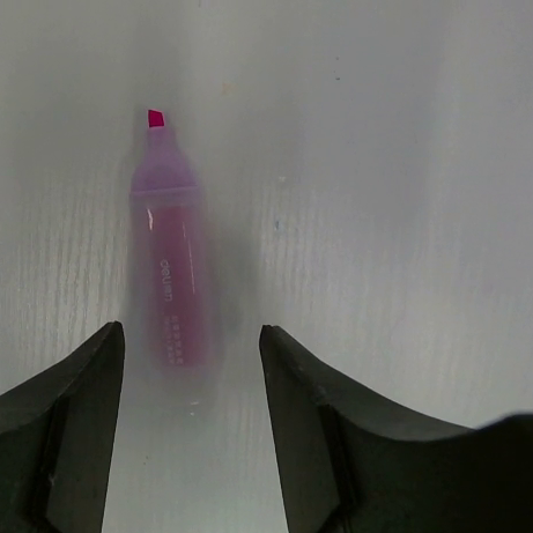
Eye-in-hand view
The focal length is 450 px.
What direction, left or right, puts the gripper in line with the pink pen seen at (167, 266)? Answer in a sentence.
With the gripper as reference, the pink pen seen at (167, 266) sits to the left.

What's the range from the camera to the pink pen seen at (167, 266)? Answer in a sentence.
The pink pen seen at (167, 266) lies at roughly 15.3 centimeters from the camera.

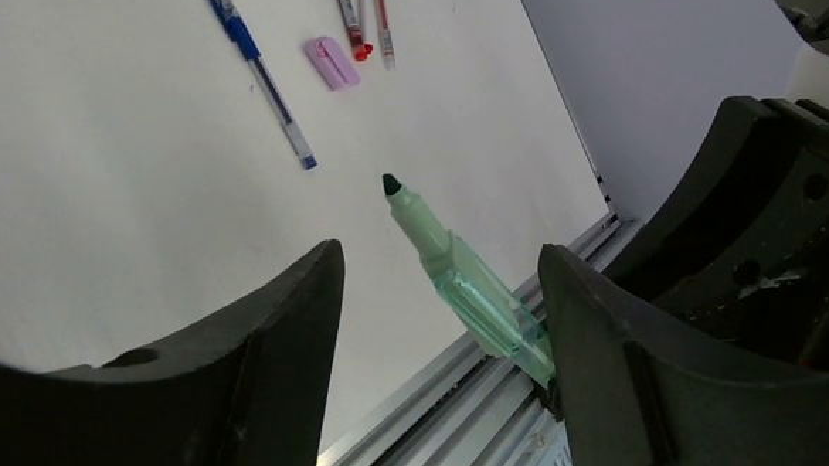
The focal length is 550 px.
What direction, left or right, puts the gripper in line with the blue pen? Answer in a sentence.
With the gripper as reference, the blue pen sits to the left.

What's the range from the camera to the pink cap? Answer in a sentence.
The pink cap lies at roughly 41.9 centimeters from the camera.

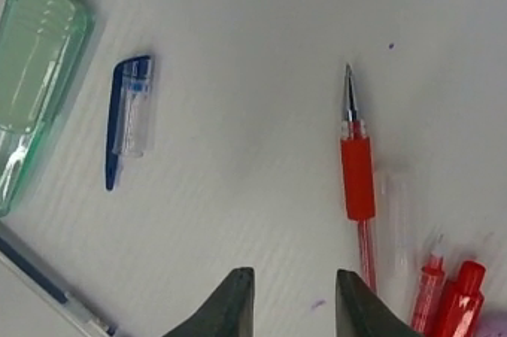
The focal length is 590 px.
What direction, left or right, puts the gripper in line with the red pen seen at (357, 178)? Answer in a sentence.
With the gripper as reference, the red pen seen at (357, 178) sits to the right.

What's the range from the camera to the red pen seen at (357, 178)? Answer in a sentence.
The red pen seen at (357, 178) lies at roughly 20.5 centimeters from the camera.

